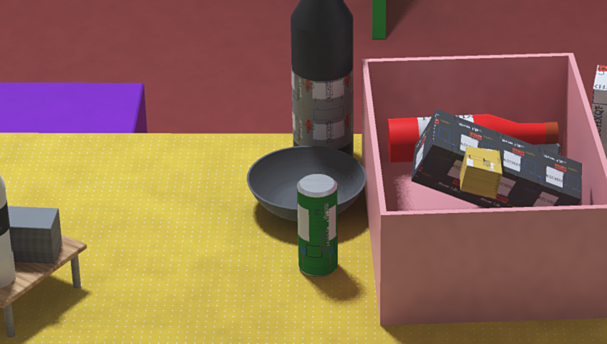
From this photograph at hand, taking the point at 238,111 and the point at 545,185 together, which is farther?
the point at 238,111

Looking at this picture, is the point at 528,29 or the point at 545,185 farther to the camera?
the point at 528,29

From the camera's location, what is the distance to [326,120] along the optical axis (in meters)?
2.75

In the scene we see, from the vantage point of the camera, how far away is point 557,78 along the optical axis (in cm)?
275.1

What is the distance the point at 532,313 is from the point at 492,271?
0.09 meters

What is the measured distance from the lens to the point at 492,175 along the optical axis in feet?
7.92

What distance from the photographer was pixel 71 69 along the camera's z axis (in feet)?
15.86

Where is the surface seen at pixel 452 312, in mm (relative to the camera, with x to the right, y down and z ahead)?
(191, 180, 2477)

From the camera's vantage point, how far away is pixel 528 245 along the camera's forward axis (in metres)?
2.43

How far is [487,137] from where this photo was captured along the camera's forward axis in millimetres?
2536

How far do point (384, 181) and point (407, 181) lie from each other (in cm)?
3.4

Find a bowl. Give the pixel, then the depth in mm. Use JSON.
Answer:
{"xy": [297, 163], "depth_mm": 2767}

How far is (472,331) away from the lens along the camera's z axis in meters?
2.47

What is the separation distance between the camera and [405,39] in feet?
16.22

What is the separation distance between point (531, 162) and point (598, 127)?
13.5 cm

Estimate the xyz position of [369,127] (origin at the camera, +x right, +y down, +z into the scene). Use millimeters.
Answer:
(89, -59, 2583)

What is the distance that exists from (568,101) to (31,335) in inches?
32.81

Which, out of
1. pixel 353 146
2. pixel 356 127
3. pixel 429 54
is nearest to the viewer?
pixel 353 146
